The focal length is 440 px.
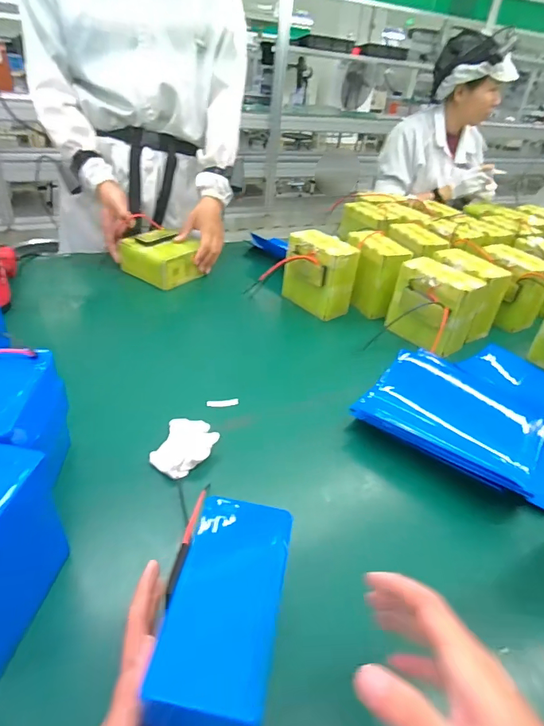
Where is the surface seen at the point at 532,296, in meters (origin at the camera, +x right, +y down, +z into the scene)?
(0.543, -0.138, 0.911)

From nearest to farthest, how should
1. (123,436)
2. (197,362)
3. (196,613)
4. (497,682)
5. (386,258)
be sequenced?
(497,682)
(196,613)
(123,436)
(197,362)
(386,258)

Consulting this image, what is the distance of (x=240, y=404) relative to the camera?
2.194 ft

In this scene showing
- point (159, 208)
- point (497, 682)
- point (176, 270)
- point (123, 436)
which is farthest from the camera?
point (159, 208)

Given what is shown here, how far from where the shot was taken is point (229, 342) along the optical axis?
0.81m

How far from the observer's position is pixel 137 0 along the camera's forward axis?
889 mm

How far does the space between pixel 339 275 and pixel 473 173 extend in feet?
3.14

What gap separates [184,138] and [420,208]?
2.108 feet

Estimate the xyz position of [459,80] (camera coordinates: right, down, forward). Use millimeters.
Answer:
(602, -906, 1402)

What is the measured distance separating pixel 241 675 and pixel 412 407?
507 millimetres

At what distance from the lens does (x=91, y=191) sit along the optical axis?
3.159 feet

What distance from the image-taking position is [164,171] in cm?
103.7

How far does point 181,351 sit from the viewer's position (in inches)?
29.62

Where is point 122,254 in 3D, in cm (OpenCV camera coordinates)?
(-33.1, -23.9, 96.6)

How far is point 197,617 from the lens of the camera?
288 mm

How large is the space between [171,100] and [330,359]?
0.68 metres

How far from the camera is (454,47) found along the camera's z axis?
4.609 feet

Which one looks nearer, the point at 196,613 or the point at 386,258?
the point at 196,613

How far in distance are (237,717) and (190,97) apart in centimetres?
109.8

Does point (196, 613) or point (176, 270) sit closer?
point (196, 613)

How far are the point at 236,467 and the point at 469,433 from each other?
0.37 meters

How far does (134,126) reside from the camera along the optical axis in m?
0.98
